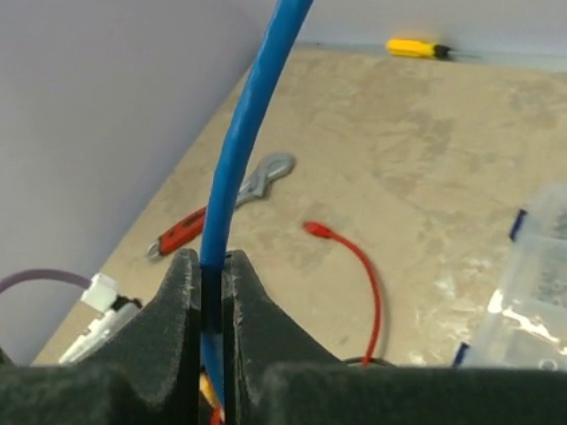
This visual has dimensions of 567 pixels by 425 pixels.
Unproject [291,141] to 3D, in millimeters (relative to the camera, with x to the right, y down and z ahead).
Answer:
(8, -96, 785)

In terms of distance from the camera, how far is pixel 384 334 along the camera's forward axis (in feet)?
1.786

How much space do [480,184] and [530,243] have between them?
0.118 m

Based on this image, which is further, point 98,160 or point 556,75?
point 98,160

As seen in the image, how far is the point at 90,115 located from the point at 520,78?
1.976ft

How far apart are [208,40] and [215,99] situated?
0.100 m

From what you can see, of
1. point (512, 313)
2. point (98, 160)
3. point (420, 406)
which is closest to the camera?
point (420, 406)

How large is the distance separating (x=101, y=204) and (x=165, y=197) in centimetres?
11.6

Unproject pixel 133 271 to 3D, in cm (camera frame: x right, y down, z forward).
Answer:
(-22.5, 8.8, 85.0)

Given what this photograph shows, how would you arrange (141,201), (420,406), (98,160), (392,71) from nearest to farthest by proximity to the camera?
(420,406) < (392,71) < (98,160) < (141,201)

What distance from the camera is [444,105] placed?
2.146 feet

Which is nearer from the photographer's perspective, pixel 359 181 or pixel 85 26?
pixel 359 181

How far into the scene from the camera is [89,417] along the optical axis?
0.031m

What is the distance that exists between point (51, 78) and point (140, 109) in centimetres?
15.0

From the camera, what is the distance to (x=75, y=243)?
921mm

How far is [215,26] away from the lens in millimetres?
964

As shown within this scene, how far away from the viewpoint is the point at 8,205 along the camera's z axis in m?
0.839

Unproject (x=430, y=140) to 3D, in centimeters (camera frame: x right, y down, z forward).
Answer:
(15.4, -7.7, 63.7)

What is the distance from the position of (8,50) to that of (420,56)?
560 mm

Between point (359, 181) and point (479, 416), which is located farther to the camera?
point (359, 181)

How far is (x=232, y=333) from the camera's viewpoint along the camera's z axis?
9.3 centimetres

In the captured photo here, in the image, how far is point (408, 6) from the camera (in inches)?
27.25

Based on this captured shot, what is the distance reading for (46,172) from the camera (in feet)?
2.820
